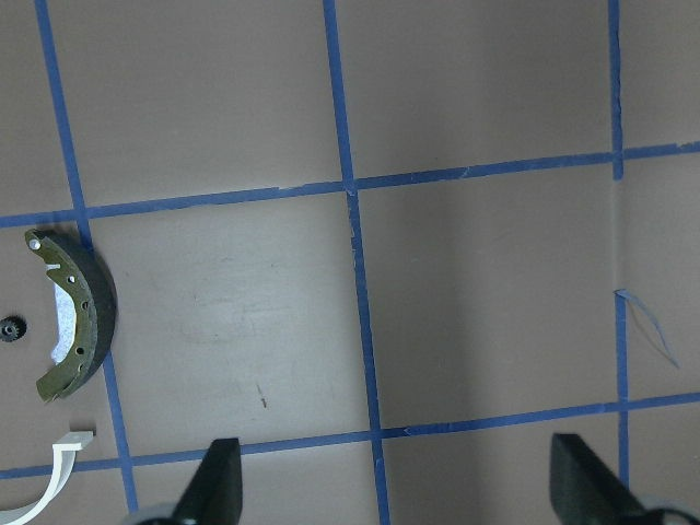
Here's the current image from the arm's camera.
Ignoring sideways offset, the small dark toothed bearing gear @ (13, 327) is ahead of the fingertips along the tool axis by 29 centimeters.
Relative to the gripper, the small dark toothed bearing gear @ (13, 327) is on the left.
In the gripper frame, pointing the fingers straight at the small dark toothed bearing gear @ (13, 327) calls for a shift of 32 centimeters to the left and 3 centimeters down.
